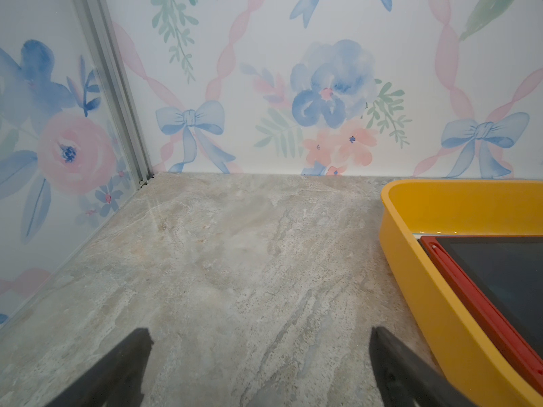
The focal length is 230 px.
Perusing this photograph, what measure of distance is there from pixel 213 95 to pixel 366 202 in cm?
33.4

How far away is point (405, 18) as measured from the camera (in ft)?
1.216

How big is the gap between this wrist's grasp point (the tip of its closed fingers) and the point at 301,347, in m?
0.127

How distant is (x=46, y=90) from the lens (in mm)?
308

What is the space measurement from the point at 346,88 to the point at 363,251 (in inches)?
11.27

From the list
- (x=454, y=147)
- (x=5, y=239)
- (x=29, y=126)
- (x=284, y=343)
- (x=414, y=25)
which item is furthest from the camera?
(x=454, y=147)

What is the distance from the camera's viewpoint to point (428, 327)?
0.192m

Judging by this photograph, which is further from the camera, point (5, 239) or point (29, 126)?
point (29, 126)

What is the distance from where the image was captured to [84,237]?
0.368 metres

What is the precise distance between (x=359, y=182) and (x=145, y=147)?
452 millimetres

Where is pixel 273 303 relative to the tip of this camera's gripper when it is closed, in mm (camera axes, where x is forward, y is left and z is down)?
(138, -5, 44)

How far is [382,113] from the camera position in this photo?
0.442 metres

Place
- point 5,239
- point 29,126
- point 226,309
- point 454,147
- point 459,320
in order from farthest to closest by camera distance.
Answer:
1. point 454,147
2. point 29,126
3. point 5,239
4. point 226,309
5. point 459,320

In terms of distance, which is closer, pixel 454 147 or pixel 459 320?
pixel 459 320

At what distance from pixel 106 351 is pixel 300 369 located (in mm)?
167

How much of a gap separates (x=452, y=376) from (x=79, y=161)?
1.699 ft

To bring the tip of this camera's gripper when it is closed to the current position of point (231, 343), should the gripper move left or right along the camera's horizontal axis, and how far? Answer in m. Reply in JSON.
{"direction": "left", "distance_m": 0.032}

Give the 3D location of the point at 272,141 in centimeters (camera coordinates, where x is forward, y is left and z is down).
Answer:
(47.0, 0.0, -11.9)

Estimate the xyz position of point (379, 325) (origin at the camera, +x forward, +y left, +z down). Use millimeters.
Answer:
(216, -101, 107)

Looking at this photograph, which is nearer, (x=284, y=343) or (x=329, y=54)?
(x=284, y=343)

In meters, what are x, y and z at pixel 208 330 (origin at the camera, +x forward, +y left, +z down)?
(0.208, 0.059, 0.111)

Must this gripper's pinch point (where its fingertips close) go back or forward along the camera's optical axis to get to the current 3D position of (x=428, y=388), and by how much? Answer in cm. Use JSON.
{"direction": "back", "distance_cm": 2.9}

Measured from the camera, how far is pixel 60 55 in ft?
1.071

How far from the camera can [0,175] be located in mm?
255

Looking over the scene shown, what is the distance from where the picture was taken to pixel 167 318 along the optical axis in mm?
217

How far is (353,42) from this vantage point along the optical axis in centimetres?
38.8

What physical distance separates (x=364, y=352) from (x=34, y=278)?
1.345 feet
